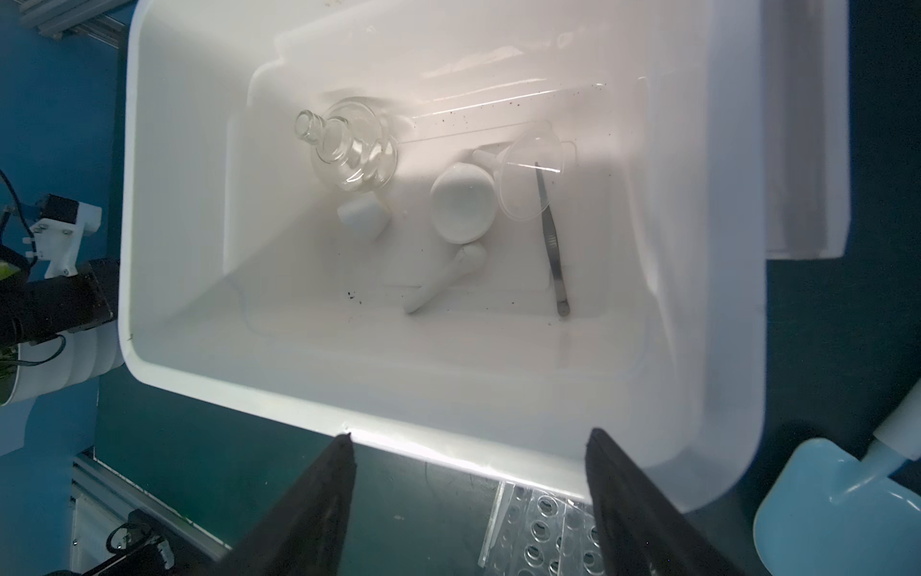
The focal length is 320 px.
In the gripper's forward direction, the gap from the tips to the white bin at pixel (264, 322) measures 16 centimetres.
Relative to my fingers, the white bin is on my left.
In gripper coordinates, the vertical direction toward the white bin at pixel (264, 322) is down.
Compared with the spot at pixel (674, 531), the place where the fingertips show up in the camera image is higher.
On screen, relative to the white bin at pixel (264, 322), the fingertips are lower.
